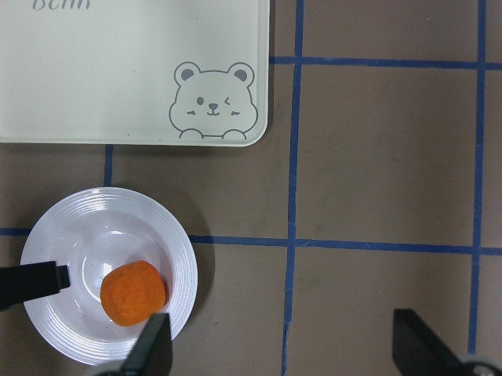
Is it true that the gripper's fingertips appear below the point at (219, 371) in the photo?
No.
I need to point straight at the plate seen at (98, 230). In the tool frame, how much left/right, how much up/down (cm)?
You'd move 21.1 centimetres left and 3.1 centimetres down.
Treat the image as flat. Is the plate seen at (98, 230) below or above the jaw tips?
In the image, the plate seen at (98, 230) is above the jaw tips.
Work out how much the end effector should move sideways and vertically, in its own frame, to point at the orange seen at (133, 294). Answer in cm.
It's 14.8 centimetres left and 9.1 centimetres down.
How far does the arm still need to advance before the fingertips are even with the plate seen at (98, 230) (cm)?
Still 30.6 centimetres.
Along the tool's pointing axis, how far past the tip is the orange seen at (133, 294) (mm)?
Roughly 245 millimetres ahead of the tips.
